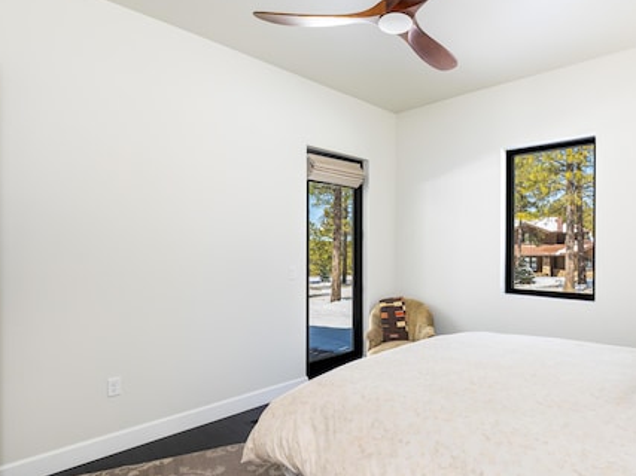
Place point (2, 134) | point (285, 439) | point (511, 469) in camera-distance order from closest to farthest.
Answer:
point (511, 469) → point (285, 439) → point (2, 134)

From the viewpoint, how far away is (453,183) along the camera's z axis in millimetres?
3775

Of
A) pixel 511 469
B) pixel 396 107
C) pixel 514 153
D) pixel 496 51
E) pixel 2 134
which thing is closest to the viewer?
pixel 511 469

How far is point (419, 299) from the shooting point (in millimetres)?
4029

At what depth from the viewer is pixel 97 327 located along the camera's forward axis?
2656 millimetres

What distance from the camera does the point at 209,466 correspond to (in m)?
2.39

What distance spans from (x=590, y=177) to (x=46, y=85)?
142 inches

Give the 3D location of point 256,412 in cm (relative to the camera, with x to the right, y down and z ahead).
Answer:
(-43, 130, 318)

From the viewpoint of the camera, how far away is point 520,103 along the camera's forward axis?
3.30 metres

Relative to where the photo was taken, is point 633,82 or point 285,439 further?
point 633,82

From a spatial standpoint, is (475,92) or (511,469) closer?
(511,469)

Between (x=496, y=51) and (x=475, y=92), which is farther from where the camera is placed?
(x=475, y=92)

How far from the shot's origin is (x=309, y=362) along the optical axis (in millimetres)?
3770

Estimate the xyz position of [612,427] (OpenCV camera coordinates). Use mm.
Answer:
(908, 585, 1155)

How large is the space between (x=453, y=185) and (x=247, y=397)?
8.24 feet

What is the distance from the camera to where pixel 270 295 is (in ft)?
11.1

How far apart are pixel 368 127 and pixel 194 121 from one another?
1.74m

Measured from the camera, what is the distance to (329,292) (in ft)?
13.0

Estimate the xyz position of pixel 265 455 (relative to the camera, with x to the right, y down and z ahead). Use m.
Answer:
(-0.20, 0.87, 1.70)

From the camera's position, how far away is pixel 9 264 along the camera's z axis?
7.90 ft

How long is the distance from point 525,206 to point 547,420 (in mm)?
2568

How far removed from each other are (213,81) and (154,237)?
1175 mm

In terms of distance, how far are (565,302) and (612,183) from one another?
0.95 m
